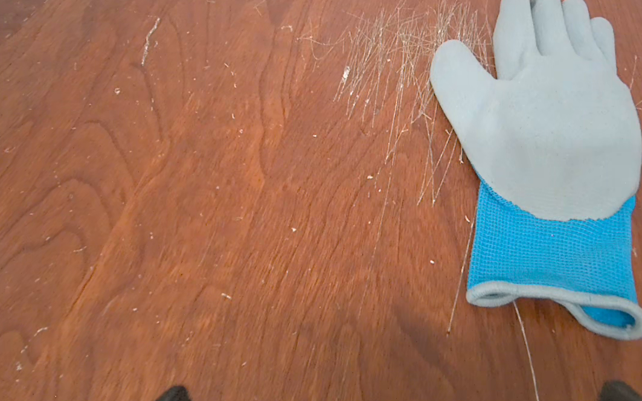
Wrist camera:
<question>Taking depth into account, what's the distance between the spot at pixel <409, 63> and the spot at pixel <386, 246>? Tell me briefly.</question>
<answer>Straight line: 13.2 cm.</answer>
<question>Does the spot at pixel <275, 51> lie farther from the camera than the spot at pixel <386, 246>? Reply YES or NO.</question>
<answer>YES</answer>
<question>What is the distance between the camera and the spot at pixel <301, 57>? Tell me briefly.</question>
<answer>It's about 28.3 cm away.</answer>
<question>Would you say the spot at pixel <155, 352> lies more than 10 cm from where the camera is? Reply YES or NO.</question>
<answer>YES</answer>
